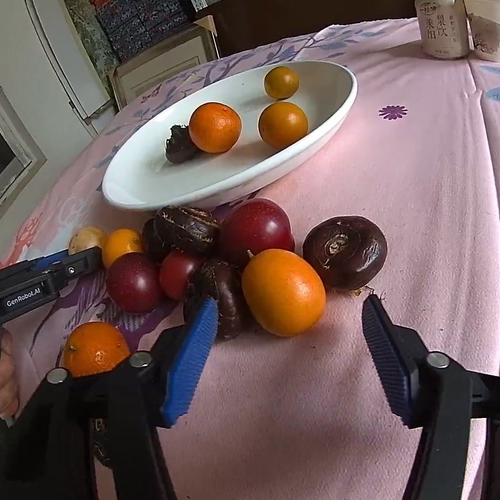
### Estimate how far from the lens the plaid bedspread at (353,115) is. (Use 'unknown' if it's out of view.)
unknown

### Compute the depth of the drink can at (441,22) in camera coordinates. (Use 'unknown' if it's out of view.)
26.2 cm

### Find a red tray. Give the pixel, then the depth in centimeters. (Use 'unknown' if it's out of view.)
unknown

